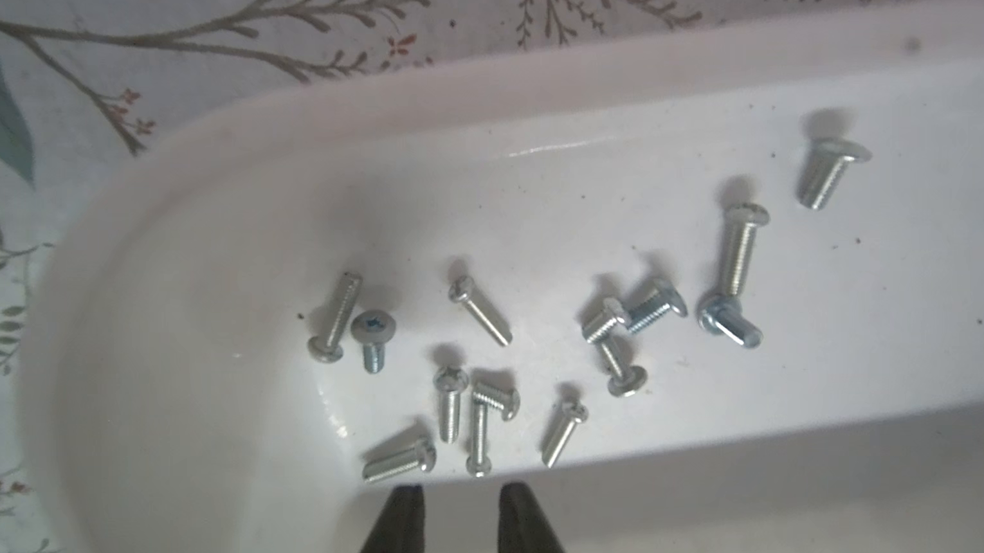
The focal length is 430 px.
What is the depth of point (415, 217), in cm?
11.0
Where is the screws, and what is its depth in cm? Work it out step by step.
Position in the image: (480, 311)
Opposite edges: (453, 281), (512, 339)
Span in pixels = √((512 − 453)² + (339 − 281)²) = 83 px
True span ≈ 2.3 cm
Depth = focal length × true span ÷ span in pixels = 430 × 2.3 ÷ 83 = 11.9 cm
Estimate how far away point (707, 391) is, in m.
0.13
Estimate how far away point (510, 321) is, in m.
0.12
